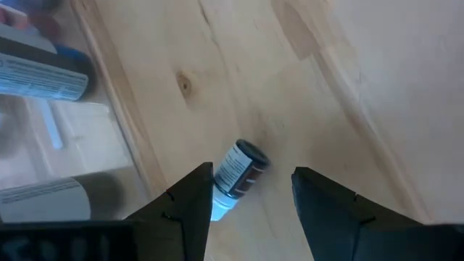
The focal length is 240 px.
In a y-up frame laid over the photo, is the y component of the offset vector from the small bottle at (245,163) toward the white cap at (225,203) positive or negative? Negative
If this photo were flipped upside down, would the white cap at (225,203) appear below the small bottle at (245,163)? No
